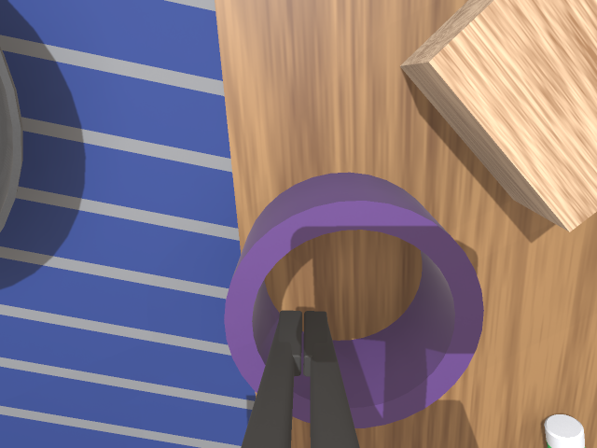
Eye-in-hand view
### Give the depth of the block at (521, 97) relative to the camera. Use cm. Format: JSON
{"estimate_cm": 14.1}

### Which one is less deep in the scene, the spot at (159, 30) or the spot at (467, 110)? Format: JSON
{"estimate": "spot at (467, 110)"}

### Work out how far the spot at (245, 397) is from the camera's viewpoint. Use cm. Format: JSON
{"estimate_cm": 23.4}

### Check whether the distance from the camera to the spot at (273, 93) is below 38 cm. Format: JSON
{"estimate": true}

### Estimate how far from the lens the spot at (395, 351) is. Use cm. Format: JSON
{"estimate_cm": 19.9}

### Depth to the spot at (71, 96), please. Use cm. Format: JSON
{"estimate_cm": 18.7}

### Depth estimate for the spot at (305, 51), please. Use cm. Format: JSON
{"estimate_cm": 17.9}

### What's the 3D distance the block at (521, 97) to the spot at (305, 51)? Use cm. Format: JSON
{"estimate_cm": 8.5}

